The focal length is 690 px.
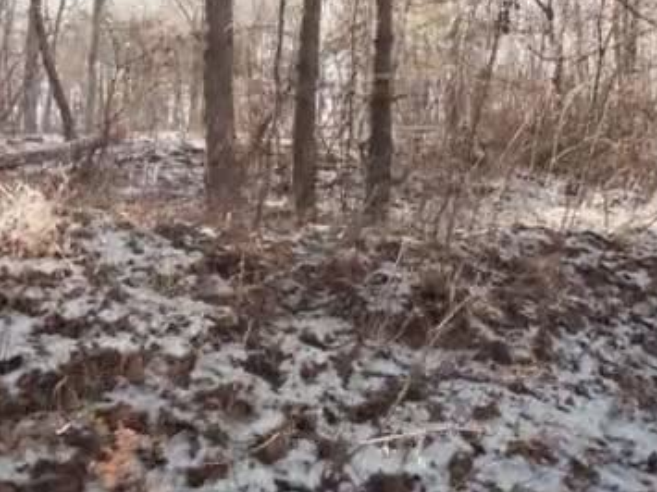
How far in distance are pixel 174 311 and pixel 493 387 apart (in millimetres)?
1295

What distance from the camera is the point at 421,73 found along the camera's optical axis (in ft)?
18.7

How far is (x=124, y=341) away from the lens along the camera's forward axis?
8.22 feet

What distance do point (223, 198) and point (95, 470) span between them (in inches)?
82.0

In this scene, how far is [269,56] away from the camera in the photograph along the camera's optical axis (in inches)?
305

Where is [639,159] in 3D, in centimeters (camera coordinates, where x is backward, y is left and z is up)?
(-520, -221, 62)

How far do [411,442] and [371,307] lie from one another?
0.76 metres

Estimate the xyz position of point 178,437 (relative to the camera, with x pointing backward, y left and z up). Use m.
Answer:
(-2.22, 0.49, -0.63)

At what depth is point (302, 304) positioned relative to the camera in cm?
303

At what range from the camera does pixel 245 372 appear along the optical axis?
8.39 ft

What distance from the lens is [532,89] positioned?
479 centimetres

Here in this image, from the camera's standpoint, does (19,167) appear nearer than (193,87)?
Yes

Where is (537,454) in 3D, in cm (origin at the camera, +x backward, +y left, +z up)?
(-249, -72, -73)

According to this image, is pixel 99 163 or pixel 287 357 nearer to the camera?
pixel 287 357

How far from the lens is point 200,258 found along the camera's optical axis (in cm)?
311

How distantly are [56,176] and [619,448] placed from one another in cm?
331

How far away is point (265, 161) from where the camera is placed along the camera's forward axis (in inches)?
168

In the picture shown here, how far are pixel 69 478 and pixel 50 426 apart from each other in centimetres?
21

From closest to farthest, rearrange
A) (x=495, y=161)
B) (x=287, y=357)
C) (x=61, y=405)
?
(x=61, y=405)
(x=287, y=357)
(x=495, y=161)

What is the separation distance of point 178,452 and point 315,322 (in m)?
0.93

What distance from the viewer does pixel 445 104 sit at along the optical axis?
4456 millimetres

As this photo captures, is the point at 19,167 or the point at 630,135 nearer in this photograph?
the point at 19,167

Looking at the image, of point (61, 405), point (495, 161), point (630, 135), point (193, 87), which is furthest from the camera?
point (193, 87)
